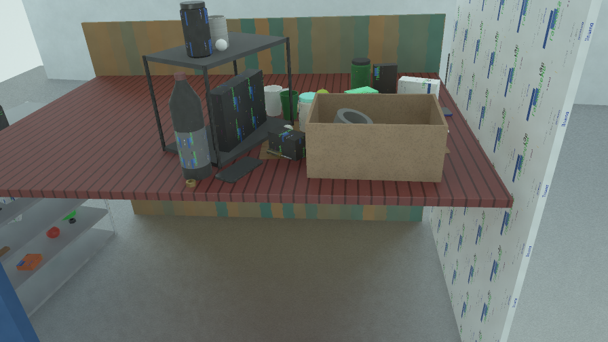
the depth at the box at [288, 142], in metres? 1.34 m
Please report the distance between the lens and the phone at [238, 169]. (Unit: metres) 1.30 m
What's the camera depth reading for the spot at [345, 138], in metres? 1.18 m
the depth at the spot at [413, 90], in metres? 1.74 m
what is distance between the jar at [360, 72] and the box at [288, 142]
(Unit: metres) 0.63 m
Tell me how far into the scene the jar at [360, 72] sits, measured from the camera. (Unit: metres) 1.79 m
